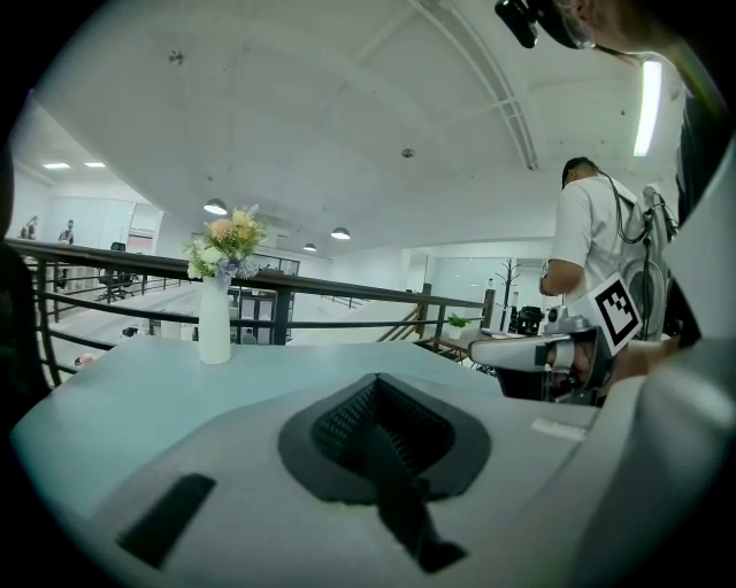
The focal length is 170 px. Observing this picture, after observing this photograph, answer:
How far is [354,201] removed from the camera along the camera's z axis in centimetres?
448.8

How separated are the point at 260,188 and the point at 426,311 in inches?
203.60

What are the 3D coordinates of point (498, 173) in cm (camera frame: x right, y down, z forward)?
(233.7, -224.2, 248.4)

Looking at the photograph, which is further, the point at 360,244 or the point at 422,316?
the point at 360,244

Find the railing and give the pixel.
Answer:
(345, 301)

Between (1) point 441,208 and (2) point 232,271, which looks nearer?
(2) point 232,271

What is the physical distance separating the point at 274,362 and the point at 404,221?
430.6cm

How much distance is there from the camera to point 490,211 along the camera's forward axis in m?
2.682

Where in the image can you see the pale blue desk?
(127,395)

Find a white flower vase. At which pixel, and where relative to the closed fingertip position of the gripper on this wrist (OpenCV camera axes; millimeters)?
(216, 323), offset (-442, 33, 264)

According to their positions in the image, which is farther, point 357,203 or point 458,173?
point 357,203

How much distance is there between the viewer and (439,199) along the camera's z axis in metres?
3.426

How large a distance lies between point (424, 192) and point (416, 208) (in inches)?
16.96

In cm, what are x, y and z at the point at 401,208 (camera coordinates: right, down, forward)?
(69.2, -215.8, 418.0)

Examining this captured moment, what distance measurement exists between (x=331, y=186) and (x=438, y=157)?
2.561 m

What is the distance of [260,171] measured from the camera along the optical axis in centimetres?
307.6

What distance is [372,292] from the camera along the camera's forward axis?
1051mm

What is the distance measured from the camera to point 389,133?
2.298 meters

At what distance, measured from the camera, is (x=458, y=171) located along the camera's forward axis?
9.598 feet

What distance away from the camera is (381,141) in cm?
250.1
